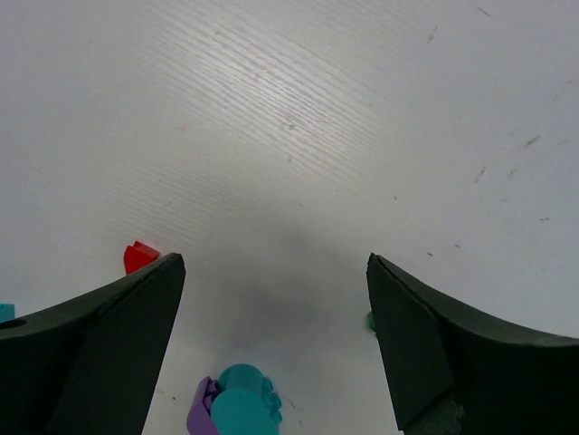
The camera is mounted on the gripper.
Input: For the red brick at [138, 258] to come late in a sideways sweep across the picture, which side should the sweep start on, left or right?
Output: right
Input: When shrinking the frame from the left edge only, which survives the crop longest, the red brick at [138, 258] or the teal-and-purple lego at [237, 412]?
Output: the teal-and-purple lego
